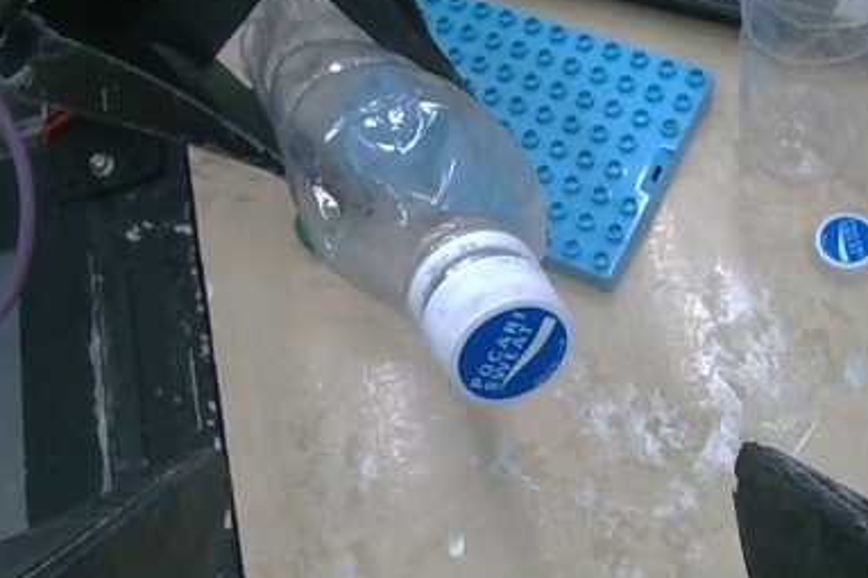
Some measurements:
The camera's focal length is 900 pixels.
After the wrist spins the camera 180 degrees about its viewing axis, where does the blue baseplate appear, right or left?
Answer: Left
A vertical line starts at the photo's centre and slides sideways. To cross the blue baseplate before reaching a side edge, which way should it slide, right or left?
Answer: Right
